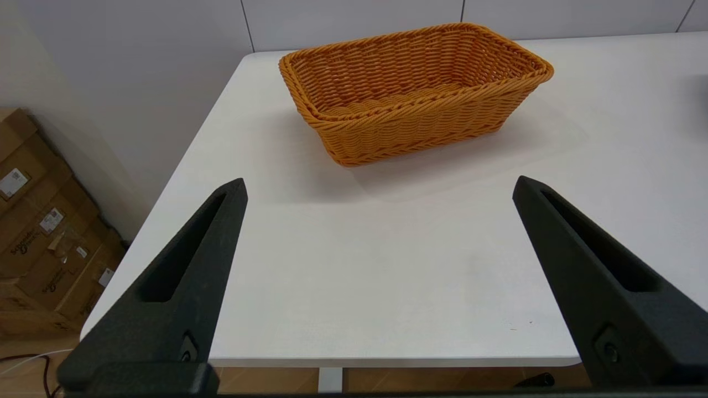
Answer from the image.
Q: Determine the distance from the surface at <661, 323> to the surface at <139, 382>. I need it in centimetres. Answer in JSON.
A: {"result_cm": 9.3}
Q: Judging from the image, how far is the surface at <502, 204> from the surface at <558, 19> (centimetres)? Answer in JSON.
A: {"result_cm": 49.2}
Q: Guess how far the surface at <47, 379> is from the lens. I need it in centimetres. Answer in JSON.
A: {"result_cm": 91.7}
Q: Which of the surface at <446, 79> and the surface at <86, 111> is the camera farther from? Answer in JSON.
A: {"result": "surface at <86, 111>"}
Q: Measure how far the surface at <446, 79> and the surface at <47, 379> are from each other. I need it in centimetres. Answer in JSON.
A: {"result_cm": 119.9}
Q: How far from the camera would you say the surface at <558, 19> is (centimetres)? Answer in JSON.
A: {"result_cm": 65.8}
